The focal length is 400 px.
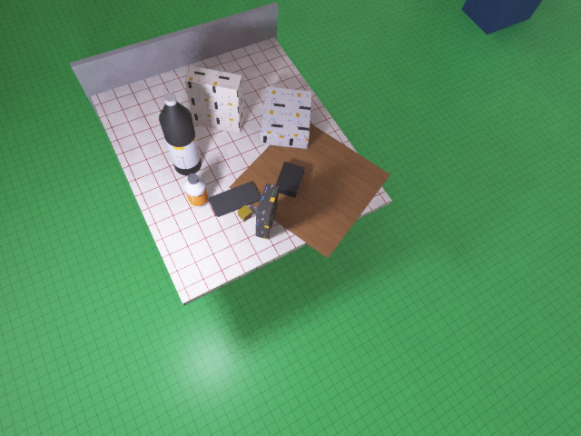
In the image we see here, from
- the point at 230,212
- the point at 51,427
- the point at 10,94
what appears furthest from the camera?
the point at 10,94

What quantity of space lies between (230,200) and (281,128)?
11.70 inches

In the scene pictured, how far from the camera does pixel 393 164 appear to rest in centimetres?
217.7

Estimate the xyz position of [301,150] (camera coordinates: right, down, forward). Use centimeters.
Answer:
(3.9, -23.1, 136.4)

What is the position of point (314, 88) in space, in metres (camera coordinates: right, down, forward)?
(0.142, -0.765, 2.367)

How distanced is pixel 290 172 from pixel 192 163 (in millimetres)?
310

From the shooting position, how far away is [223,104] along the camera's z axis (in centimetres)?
125.4

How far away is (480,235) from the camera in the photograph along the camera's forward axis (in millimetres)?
2032

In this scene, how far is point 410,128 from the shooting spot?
2.296 metres

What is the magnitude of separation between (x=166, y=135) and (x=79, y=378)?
1.117 m

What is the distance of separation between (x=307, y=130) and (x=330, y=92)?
3.766 ft

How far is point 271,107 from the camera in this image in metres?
1.356

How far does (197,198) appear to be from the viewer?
3.872 feet

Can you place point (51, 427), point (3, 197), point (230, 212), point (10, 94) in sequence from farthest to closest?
point (10, 94)
point (3, 197)
point (51, 427)
point (230, 212)

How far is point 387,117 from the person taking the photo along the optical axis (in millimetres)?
2316

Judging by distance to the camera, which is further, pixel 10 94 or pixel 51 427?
pixel 10 94

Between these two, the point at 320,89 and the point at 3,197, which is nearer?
the point at 3,197

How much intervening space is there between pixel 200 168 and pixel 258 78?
0.441 m

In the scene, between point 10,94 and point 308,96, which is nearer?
point 308,96

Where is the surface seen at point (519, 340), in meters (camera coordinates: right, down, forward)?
(1.040, 0.554, 1.816)

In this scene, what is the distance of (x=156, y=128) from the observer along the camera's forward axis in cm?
135.5

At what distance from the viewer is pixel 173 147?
115.2 centimetres

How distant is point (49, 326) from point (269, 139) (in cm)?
123.0
